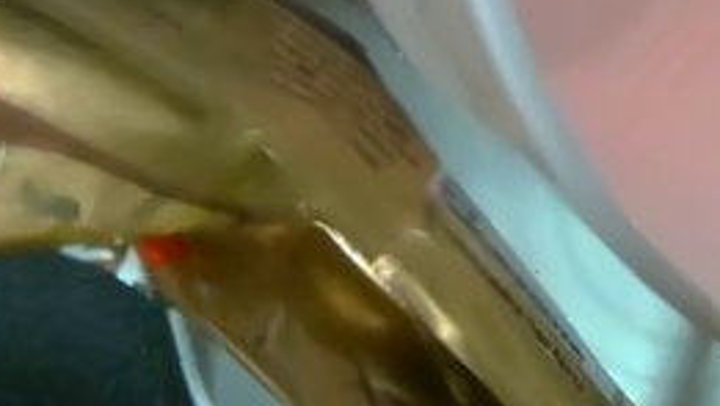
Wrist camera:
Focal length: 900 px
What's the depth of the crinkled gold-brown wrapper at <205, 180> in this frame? Around 8 centimeters
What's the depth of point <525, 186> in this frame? Around 14 centimeters
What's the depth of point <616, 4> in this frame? Around 12 centimeters
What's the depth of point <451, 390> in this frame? Around 8 centimeters
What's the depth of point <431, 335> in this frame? Around 8 centimeters
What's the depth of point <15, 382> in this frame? Around 13 centimeters
